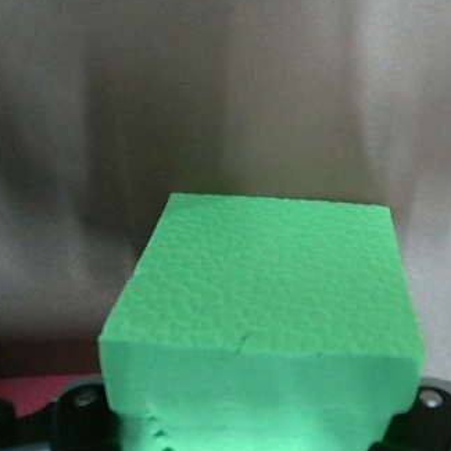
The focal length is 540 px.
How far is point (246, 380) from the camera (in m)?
0.10
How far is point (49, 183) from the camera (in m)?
0.15
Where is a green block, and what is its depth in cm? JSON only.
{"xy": [262, 351], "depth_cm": 9.6}
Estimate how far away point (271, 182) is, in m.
0.15
